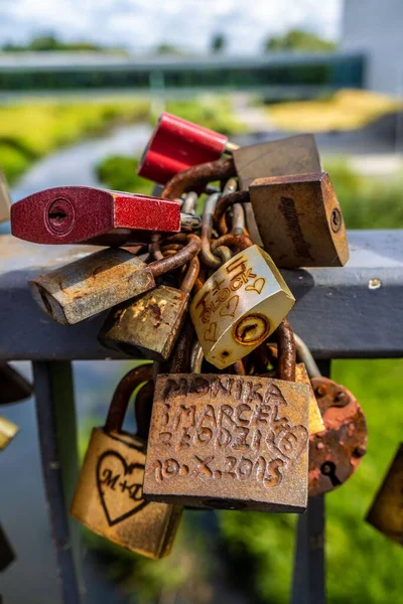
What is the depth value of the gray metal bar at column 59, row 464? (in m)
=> 0.419 m.
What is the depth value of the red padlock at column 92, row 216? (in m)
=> 0.326 m.
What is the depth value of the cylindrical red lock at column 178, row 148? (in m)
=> 0.423 m.
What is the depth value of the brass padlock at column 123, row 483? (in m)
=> 0.395 m.
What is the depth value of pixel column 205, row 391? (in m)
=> 0.345 m.
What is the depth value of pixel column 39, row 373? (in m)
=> 0.410 m.
